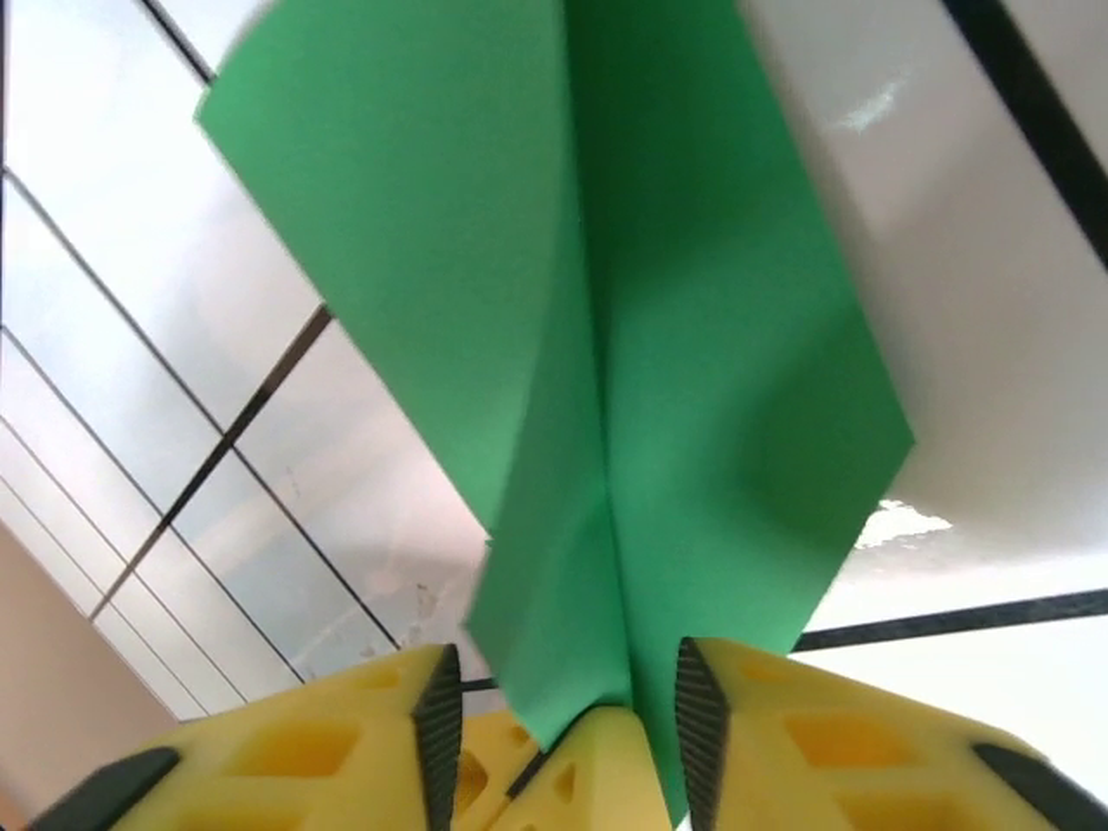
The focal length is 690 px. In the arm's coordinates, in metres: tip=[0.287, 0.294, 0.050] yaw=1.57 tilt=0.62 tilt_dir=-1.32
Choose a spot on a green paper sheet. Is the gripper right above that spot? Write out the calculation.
Green paper sheet: at (547, 206)
Going straight down, the gripper lands at: (678, 531)
Error right in the picture ≈ -0.026 m
Error up in the picture ≈ 0.050 m
Picture right, in the arm's axes = (cos(yaw), sin(yaw)) = (cos(1.57), sin(1.57)) = (0.001, 1.000)
Picture up, in the arm's axes = (-sin(yaw), cos(yaw)) = (-1.000, 0.001)
Move = error right * picture right + error up * picture up = -0.026 * (0.001, 1.000) + 0.050 * (-1.000, 0.001) = (-0.050, -0.026) m
Goal = tip + move = (0.287, 0.294) + (-0.050, -0.026) = (0.237, 0.268) m
Length of the move = sqrt((-0.050)^2 + (-0.026)^2) = 0.056 m
Lined up (within 0.02 m)? 0.056 >= 0.02, so no
